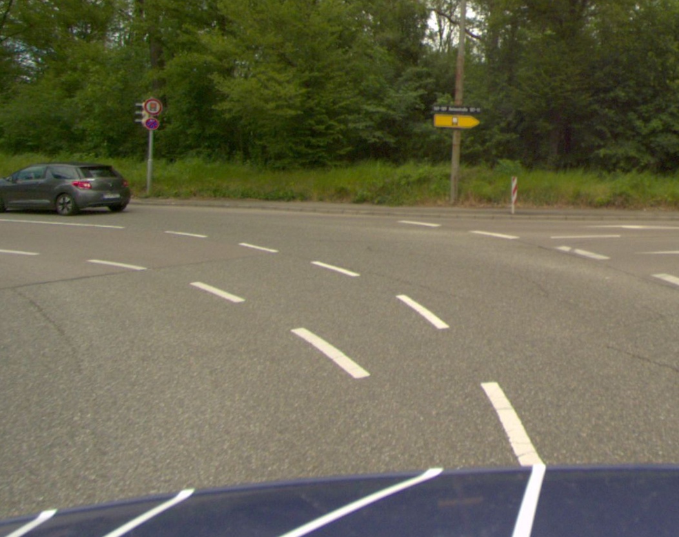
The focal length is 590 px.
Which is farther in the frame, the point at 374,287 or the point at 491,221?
the point at 491,221

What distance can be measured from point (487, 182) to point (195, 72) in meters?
15.8

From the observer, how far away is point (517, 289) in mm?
7735

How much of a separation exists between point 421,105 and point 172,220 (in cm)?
1027

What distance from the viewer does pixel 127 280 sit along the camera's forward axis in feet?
33.0

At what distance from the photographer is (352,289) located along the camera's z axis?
8527 millimetres

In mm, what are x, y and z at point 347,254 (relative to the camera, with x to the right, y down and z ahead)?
(249, -256, 11509)

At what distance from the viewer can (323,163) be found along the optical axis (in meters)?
22.8

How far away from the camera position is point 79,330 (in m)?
7.37

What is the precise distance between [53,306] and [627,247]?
891cm

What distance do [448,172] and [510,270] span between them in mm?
10397

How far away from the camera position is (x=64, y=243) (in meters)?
14.7

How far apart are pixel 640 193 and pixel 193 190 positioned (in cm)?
1537

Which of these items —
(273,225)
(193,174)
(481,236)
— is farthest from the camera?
(193,174)

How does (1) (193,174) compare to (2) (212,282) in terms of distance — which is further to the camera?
(1) (193,174)

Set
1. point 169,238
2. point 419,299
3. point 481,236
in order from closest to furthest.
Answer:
point 419,299, point 481,236, point 169,238

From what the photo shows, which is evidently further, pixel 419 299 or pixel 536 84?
pixel 536 84

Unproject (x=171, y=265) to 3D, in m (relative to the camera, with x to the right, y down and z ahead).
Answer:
(-2.51, -0.13, 11.26)

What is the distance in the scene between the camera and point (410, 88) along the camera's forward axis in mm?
23548

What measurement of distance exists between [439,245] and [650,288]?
526 cm

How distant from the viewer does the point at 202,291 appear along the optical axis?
29.3 ft

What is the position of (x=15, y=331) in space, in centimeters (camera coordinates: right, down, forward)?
(-305, 55, 763)

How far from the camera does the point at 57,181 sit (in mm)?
19365
